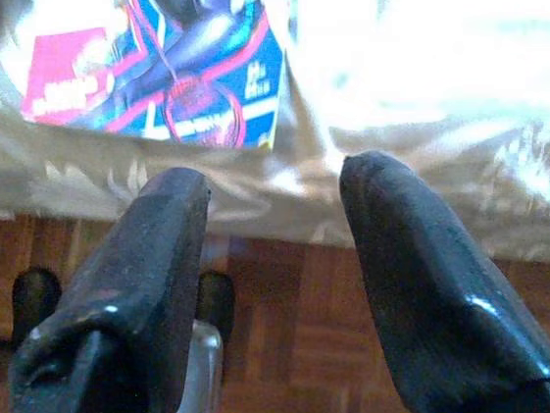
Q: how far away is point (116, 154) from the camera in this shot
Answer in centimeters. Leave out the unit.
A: 28.4
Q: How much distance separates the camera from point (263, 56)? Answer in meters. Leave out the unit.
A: 0.243
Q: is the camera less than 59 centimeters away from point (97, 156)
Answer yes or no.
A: yes
